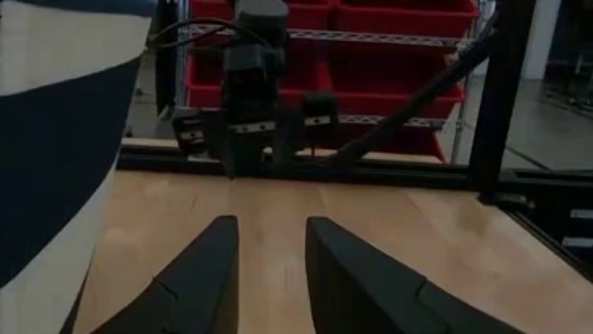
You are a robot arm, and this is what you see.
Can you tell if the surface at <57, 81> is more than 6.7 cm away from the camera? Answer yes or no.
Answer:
yes
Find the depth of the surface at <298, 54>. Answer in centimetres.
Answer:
approx. 208.3 cm
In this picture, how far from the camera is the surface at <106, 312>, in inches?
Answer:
approx. 15.8 in
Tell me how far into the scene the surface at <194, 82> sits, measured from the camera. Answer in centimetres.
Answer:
approx. 203.4 cm
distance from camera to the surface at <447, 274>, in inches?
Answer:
approx. 20.8 in
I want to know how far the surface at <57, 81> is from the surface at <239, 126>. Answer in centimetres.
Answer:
approx. 38.8 cm
